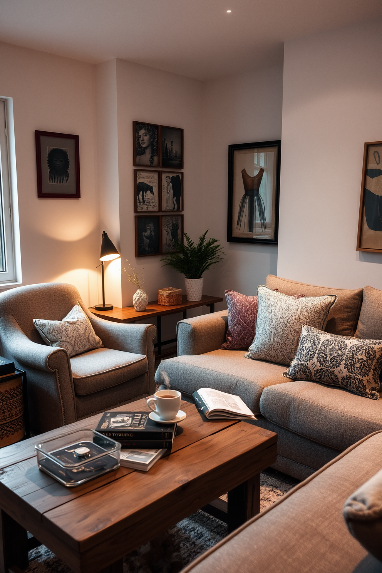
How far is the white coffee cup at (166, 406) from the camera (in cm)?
176.0
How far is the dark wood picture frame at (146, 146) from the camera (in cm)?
392.6
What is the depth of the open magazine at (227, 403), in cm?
196.0
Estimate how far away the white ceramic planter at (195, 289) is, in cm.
413.3
